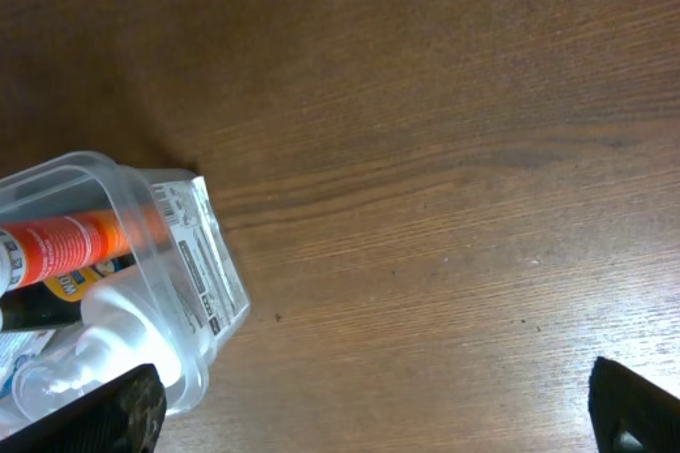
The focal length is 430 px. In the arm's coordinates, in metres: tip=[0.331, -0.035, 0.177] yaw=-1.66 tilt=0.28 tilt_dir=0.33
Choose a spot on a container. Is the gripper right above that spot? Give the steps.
Container: pixel (78, 183)
Spot straight below the gripper: (394, 236)
Offset right in the image ≈ -0.145 m
Offset up in the image ≈ 0.038 m
Image right, in the arm's axes = (cos(yaw), sin(yaw)) = (cos(-1.66), sin(-1.66)) = (-0.089, -0.996)
Image up, in the arm's axes = (-sin(yaw), cos(yaw)) = (0.996, -0.089)
Move = offset right · image right + offset up · image up = -0.145 · (-0.089, -0.996) + 0.038 · (0.996, -0.089) = (0.051, 0.141) m
New position = tip + move = (0.331, -0.035) + (0.051, 0.141) = (0.382, 0.106) m
Length of the move = √(0.051² + 0.141²) = 0.150 m
Lined up (within 0.02 m)? 0.150 ≥ 0.02, so no
